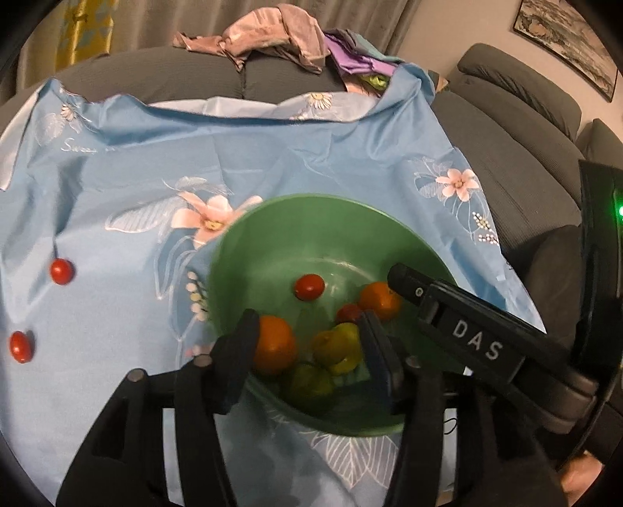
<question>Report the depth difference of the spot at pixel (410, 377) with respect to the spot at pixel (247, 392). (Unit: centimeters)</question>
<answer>Just about -6.9cm.</answer>
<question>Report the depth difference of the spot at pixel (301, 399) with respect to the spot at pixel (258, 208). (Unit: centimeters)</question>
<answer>Just about -4.1cm.</answer>
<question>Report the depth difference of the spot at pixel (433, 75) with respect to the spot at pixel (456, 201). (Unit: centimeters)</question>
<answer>Just about 22.4cm.</answer>
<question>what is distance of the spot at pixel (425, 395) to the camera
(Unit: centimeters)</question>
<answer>Roughly 5.5cm.</answer>
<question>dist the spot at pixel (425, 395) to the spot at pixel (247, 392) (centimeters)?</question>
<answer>My estimate is 12.0cm.</answer>
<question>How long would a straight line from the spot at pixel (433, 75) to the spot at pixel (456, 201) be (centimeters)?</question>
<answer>I'd say 70.1cm.</answer>
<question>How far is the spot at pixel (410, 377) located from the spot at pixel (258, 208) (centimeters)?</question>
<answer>Around 16.1cm.</answer>
